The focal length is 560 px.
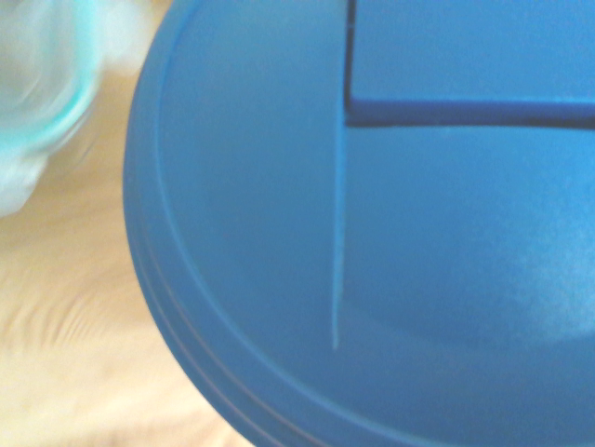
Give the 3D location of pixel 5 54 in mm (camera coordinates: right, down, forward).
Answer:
(-149, -83, 289)

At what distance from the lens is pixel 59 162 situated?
0.348 m

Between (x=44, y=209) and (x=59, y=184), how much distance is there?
0.017 meters

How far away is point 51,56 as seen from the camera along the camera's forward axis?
0.945ft

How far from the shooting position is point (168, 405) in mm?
306

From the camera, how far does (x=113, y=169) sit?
1.148ft

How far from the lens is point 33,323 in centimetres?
31.8

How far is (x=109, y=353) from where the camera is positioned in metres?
0.314

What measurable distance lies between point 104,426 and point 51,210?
12.9 centimetres

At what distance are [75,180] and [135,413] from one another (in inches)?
5.64

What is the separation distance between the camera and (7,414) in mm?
301

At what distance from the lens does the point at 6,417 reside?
0.300 metres

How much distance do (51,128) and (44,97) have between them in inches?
0.71

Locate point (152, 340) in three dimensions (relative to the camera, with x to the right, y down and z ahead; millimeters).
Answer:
(-82, 68, 317)

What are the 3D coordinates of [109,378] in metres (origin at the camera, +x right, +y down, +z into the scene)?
(-0.103, 0.087, 0.309)

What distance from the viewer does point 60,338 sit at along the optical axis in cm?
31.5

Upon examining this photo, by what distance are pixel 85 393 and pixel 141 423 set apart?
35 millimetres

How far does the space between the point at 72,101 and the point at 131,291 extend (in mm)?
110
